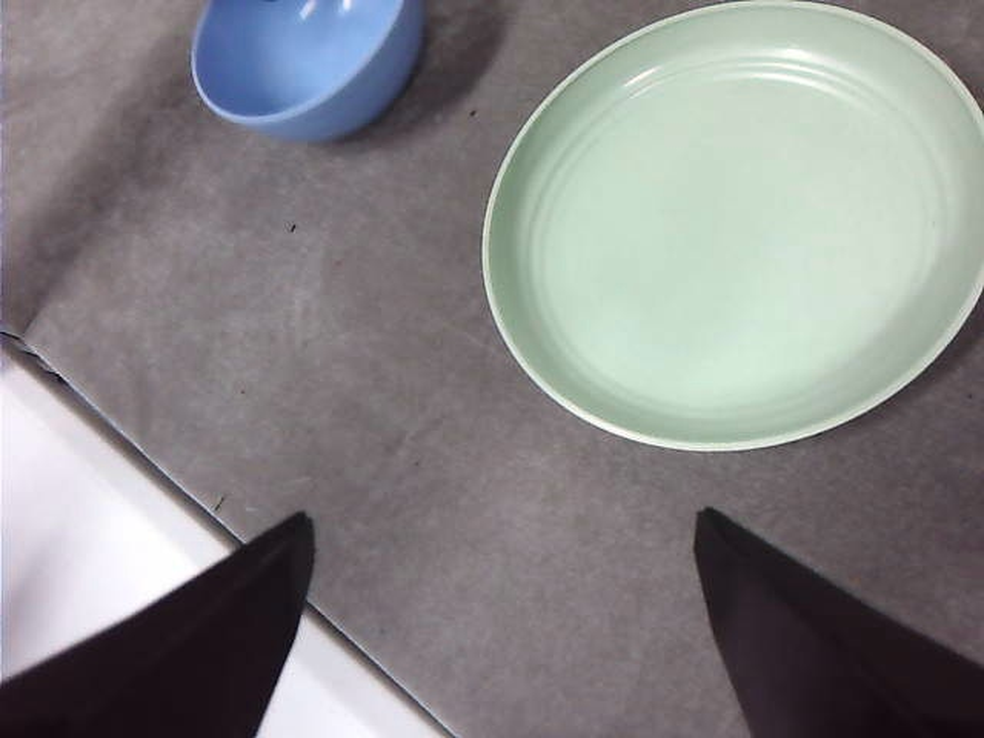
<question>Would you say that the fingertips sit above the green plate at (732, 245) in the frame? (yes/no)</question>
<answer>no</answer>
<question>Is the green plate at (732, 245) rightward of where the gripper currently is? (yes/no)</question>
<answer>yes</answer>
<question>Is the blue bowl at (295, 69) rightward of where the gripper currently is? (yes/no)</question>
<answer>no</answer>
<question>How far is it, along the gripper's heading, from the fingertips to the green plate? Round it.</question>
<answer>around 20 cm</answer>
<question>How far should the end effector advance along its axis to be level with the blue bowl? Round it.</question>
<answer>around 36 cm</answer>
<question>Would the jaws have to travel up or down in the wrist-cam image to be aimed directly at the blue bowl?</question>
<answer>up</answer>
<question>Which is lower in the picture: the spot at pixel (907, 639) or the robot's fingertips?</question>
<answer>the spot at pixel (907, 639)</answer>
